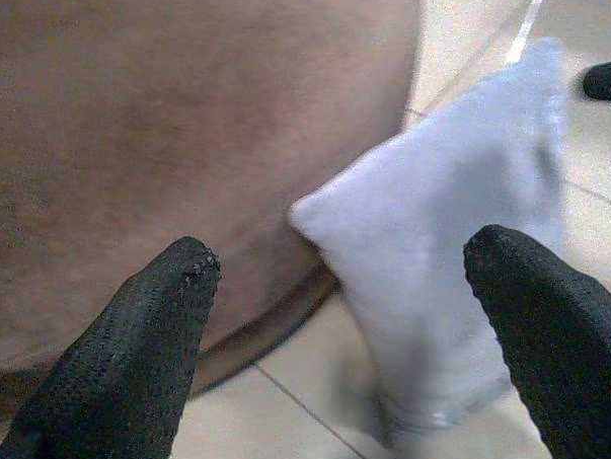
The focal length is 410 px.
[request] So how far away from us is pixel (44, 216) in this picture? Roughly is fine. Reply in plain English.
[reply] About 25cm from the camera.
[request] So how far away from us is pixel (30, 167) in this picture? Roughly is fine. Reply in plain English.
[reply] About 27cm from the camera.
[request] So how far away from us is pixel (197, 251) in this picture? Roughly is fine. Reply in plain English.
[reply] About 9cm from the camera.
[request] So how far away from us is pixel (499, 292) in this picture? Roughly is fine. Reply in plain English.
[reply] About 9cm from the camera.
